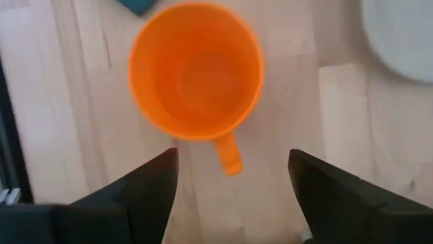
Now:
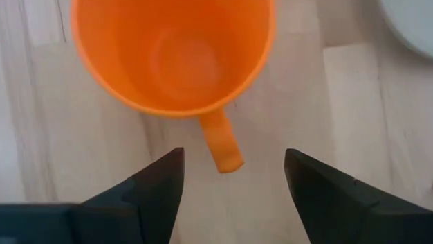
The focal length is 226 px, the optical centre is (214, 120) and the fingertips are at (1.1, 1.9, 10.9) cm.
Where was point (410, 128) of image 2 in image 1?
[392, 134]
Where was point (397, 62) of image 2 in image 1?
[383, 80]
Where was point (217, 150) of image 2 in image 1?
[224, 161]
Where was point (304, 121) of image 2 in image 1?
[301, 127]
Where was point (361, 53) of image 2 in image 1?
[352, 71]
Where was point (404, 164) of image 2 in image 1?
[387, 163]
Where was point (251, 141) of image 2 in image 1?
[257, 144]
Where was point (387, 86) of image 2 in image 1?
[373, 101]
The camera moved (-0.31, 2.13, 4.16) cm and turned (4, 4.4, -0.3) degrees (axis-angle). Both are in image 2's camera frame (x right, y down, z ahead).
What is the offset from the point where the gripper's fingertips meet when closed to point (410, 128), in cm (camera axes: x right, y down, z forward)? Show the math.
In image 1: (392, 134)
Lens distortion: small
With the camera's turn undone = (392, 134) rotated by (-4, -4.4, 0.3) degrees = (366, 150)
Shift in x = 366 - 410 = -44 px
Pixels from centre = 366 - 214 = 152 px
Depth = (focal length * move right - pixels from centre * move ahead) / shift = (226 * (-0.31) - 152 * 4.16) / (-44) = (-70.06 - 632.32) / (-44) = -702.38 / (-44) = 16.0 cm
Right of the camera: about 14.1 cm
Down from the camera: about 0.6 cm
From the fingertips = (right, down, depth) - fingertips = (14.1, 0.6, 16.0) - (1.1, 1.9, 10.9) = (13.0, -1.3, 5.1) cm
Between the fingers? no
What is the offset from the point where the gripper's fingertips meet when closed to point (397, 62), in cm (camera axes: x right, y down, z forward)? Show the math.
In image 1: (383, 80)
Lens distortion: small
With the camera's turn undone = (383, 80) rotated by (-4, -4.4, 0.3) degrees = (356, 99)
Shift in x = 356 - 397 = -41 px
Pixels from centre = 356 - 214 = 142 px
Depth = (focal length * move right - pixels from centre * move ahead) / shift = (226 * (-0.31) - 142 * 4.16) / (-41) = (-70.06 - 590.72) / (-41) = -660.78 / (-41) = 16.1 cm
Right of the camera: about 13.2 cm
Down from the camera: about -4.2 cm
From the fingertips = (right, down, depth) - fingertips = (13.2, -4.2, 16.1) - (1.1, 1.9, 10.9) = (12.1, -6.1, 5.2) cm
Between the fingers? no
